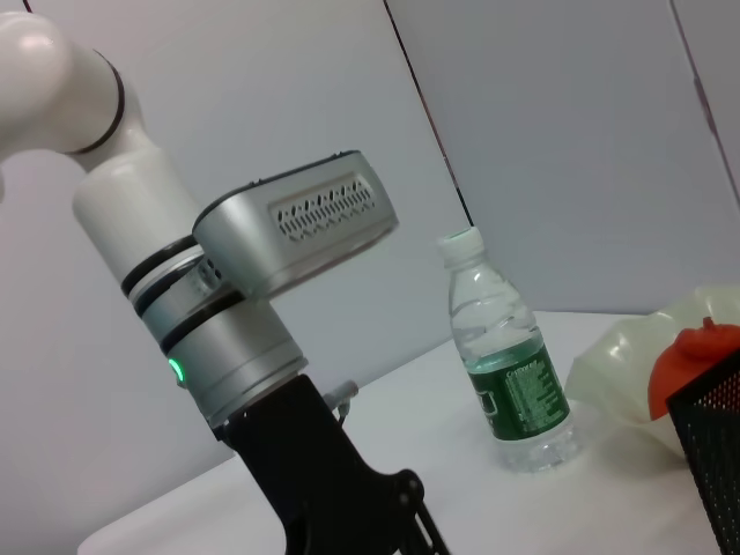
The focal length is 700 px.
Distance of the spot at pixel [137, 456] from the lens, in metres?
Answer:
0.818 m
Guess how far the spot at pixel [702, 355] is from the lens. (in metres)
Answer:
0.436 m
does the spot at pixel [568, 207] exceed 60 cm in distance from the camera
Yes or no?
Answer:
yes
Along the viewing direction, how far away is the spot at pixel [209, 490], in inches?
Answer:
29.9 in
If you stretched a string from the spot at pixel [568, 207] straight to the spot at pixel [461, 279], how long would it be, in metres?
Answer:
0.329 m
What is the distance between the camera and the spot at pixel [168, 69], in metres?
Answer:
0.821 m
